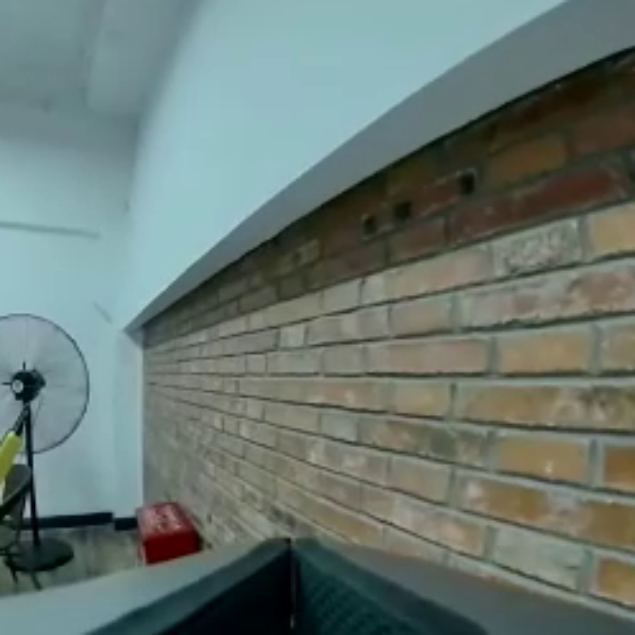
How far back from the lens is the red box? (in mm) 1251 mm
